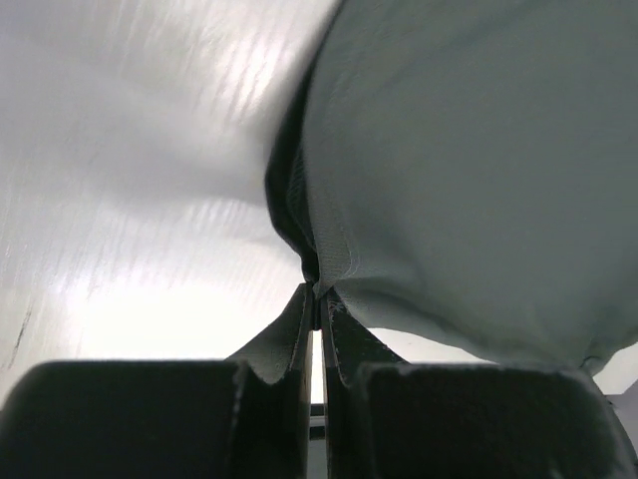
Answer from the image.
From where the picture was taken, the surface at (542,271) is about 31.0 cm away.
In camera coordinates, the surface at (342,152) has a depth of 17.5 cm.
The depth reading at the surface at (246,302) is 19.9 cm.
